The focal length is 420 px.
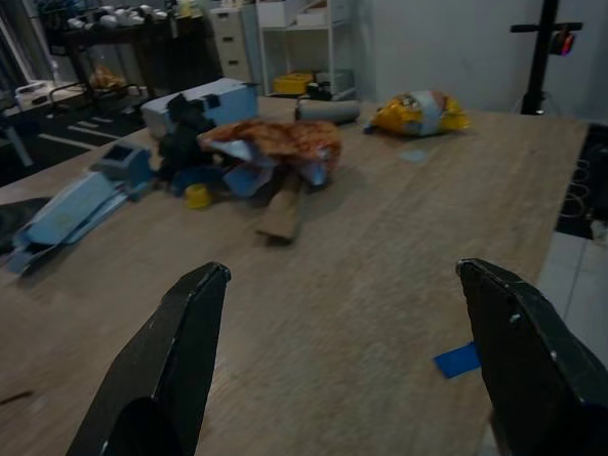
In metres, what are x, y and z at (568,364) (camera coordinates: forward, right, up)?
(0.068, 0.044, -0.023)

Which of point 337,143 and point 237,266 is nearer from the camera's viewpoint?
point 237,266

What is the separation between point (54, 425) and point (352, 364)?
0.617 feet

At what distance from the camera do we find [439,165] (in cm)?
47.5

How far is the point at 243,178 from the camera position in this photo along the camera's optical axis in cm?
46.6

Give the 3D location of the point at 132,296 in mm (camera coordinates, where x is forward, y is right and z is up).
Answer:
(360, -145, -58)

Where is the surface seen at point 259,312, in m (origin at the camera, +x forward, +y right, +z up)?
(0.320, -0.033, -0.064)

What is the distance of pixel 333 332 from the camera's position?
0.962 ft

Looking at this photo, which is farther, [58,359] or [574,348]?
[58,359]

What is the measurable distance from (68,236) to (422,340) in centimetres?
37.7

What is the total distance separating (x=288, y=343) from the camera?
0.951 feet

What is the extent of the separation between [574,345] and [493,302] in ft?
0.066

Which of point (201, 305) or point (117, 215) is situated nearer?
point (201, 305)

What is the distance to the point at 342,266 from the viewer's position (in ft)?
1.152

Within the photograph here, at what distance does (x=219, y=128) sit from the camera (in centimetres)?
45.6

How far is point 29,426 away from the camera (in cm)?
26.6

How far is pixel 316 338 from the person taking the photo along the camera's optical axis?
291 mm

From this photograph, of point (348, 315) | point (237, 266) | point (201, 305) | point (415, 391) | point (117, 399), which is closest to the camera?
point (117, 399)

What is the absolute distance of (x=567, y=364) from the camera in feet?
0.224

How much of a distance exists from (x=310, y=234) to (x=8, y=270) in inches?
11.59

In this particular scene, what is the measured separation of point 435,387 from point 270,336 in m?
0.115

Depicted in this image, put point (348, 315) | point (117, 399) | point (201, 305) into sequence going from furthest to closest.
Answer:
point (348, 315), point (201, 305), point (117, 399)

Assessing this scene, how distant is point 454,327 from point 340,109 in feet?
1.362
